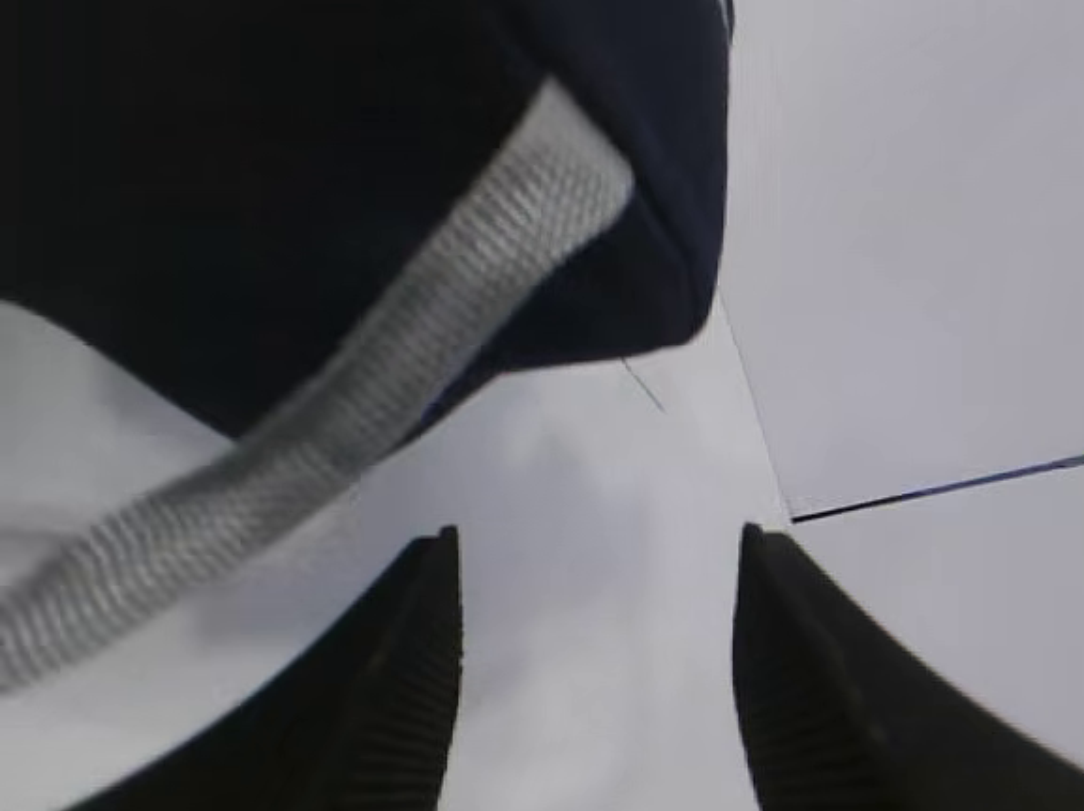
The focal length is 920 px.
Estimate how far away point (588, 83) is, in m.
0.124
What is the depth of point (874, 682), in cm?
8.2
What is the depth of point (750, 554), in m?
0.111
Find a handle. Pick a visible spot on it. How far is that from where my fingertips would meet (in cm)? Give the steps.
Where the fingertips would meet: at (596, 594), depth ≈ 12.1 cm
Handle: at (322, 438), depth ≈ 13.2 cm
Forward = object depth - fingertip depth = 13.2 - 12.1 = 1.1 cm
Right of the fingertips ≈ -3.9 cm
Down from the fingertips ≈ -2.0 cm
Total distance = √(forward² + right² + down²) = √(1.1² + (-3.9)² + (-2.0)²) = 4.5 cm
